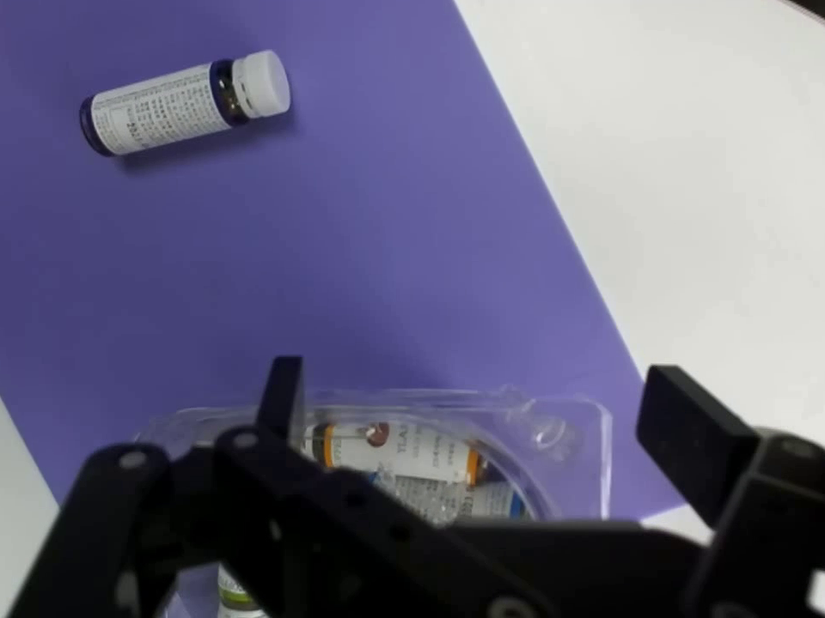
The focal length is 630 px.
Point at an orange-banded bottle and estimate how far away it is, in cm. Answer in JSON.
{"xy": [398, 451], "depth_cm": 23.1}
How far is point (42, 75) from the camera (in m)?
0.270
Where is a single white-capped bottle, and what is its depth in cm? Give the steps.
Location: (165, 110)
Edge pixels: (83, 133), (287, 77)
Size in the image = √((287 − 83)² + (133 − 77)²) = 212 px
Real size ≈ 8.1 cm
Distance = focal length × real size / size in the image = 630 × 8.1 / 212 = 24.1 cm
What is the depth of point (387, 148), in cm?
24.0
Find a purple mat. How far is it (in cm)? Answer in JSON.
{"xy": [321, 257], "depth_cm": 25.3}
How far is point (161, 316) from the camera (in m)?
0.275
